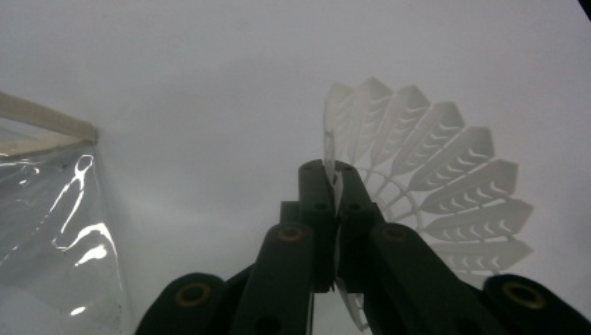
Measured from the camera, the spot at (45,172) is 165mm away.
The spot at (53,41) is at a depth of 186mm.
The photo places the spot at (142,179) at a depth of 181mm.
Measured point to point, the spot at (45,172) and the spot at (311,194) are 161mm apart.
